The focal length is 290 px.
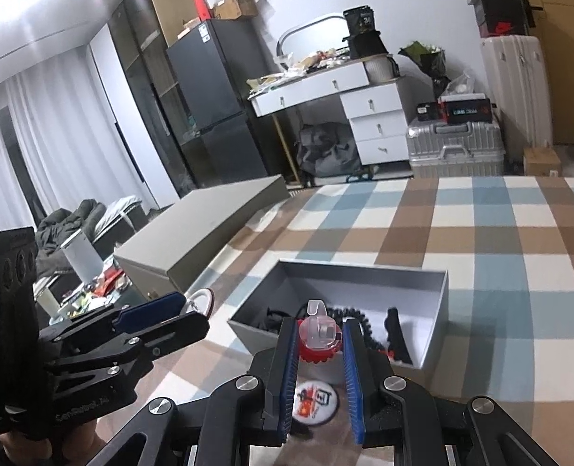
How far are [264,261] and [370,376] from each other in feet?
1.289

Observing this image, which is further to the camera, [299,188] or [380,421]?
[299,188]

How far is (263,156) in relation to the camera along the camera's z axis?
80.22 inches

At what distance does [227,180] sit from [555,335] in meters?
2.325

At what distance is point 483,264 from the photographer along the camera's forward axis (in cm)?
27.5

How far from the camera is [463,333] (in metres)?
0.217

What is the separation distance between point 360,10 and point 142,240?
151.4cm

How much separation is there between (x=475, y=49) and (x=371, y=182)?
61.18 inches

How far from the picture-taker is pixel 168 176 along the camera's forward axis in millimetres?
2822

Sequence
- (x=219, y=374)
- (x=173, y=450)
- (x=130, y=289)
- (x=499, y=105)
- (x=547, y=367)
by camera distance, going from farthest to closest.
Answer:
(x=499, y=105) → (x=130, y=289) → (x=219, y=374) → (x=547, y=367) → (x=173, y=450)

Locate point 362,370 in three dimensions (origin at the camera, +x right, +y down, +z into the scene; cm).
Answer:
(2.2, 4.1, 7.8)

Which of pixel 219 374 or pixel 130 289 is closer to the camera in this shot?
pixel 219 374

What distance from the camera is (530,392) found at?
138 millimetres

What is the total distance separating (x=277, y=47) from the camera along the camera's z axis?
185.2cm

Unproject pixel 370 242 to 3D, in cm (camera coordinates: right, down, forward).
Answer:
(11.8, 1.3, 40.0)

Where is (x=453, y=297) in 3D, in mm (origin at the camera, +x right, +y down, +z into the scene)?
(171, 65, 259)

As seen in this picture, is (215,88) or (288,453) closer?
(288,453)

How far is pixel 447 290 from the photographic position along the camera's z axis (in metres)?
0.212

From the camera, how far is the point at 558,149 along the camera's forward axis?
118.5 centimetres

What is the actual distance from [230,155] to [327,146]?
744 millimetres

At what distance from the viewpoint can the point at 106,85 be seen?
2424mm

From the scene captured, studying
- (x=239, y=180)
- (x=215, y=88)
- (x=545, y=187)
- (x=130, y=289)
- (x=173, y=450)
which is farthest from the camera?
(x=239, y=180)

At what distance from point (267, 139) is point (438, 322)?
2.027 meters
